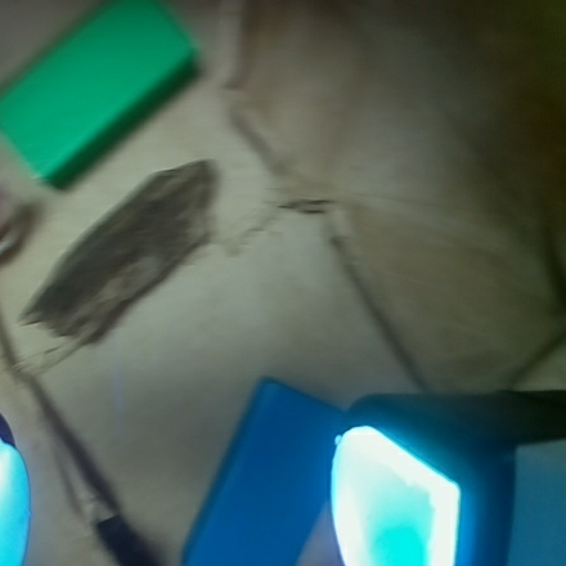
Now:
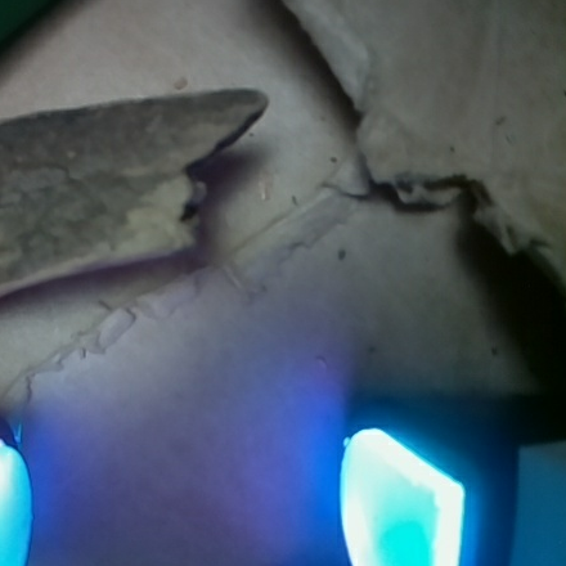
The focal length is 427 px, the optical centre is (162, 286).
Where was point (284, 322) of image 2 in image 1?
[247, 264]
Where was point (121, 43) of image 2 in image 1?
[170, 134]
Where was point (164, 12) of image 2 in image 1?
[190, 118]
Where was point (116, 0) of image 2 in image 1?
[167, 112]
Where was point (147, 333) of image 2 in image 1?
[184, 271]
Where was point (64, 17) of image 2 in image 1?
[142, 121]
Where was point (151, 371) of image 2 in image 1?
[186, 287]
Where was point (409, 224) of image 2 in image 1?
[306, 218]
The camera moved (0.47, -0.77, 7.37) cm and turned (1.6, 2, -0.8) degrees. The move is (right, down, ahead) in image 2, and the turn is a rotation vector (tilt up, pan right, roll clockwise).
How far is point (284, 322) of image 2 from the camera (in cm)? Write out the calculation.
Match in image 1: (247, 264)
Lens distortion: small
Without the rotation = (247, 264) rotated by (-1.6, -2, 0.8) degrees = (232, 277)
Shift in x = 232 − 284 = -52 px
Pixels from centre = 232 − 162 = 70 px
Depth = (focal length × move right − pixels from centre × move ahead) ÷ shift = (427 × 0.47 − 70 × 7.37) ÷ (-52) = (200.69 − 515.9) ÷ (-52) = -315.21 ÷ (-52) = 6.1 cm
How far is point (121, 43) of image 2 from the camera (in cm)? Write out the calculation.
Match in image 1: (170, 134)
Lens distortion: too large to triangulate
Estimated depth ≈ 6.4 cm
